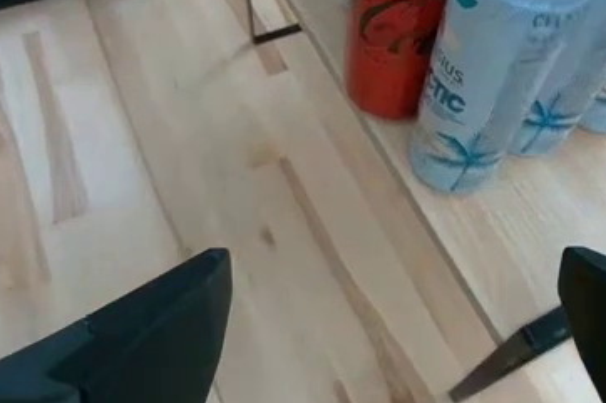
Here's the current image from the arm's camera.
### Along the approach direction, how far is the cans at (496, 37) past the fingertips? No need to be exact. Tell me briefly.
133 millimetres.

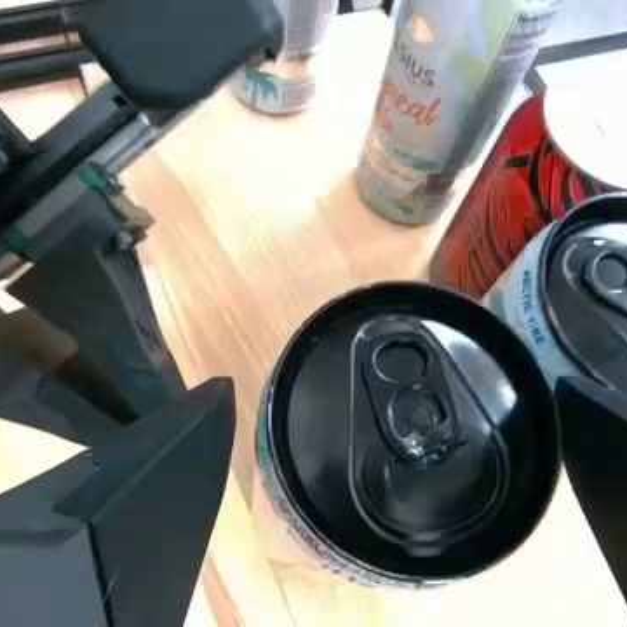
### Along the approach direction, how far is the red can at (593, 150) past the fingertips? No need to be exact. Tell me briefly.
94 millimetres.

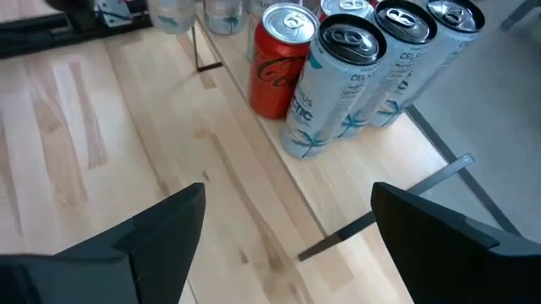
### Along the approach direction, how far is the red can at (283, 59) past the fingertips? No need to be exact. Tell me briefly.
170 millimetres.

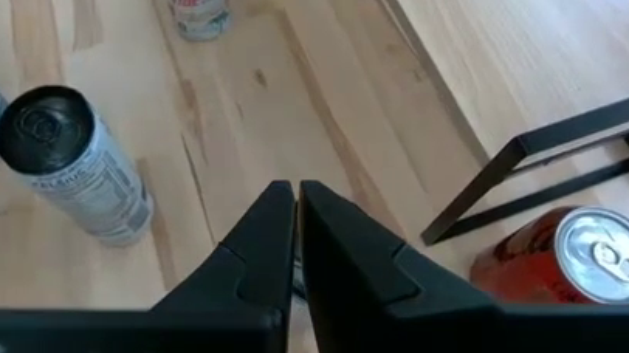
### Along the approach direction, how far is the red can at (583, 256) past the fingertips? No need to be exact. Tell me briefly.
137 millimetres.

